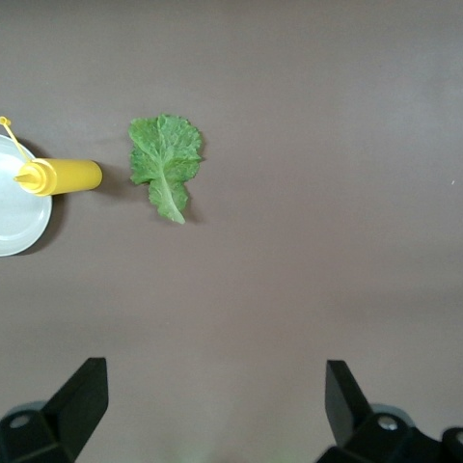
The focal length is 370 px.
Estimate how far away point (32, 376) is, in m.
0.668
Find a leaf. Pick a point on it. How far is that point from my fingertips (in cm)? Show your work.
Where the fingertips would meet: pixel (220, 368), depth ≈ 16.4 cm
Leaf: pixel (166, 159), depth ≈ 56.9 cm
Ahead = object depth - fingertip depth = 56.9 - 16.4 = 40.5 cm
Right of the fingertips ≈ -10.9 cm
Down from the fingertips ≈ -17.2 cm
Distance = √(ahead² + right² + down²) = √(40.5² + (-10.9)² + (-17.2)²) = 45.3 cm
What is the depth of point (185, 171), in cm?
58.5
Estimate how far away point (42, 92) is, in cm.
58.5
